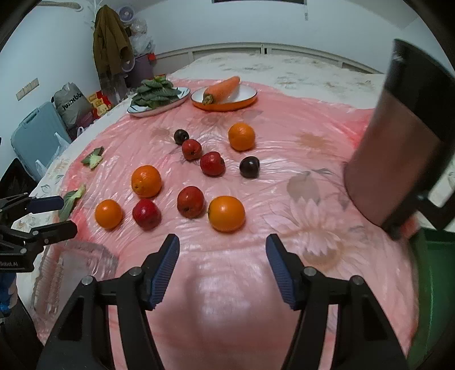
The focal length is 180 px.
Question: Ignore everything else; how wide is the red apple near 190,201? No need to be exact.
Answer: That'd be about 0.03 m.

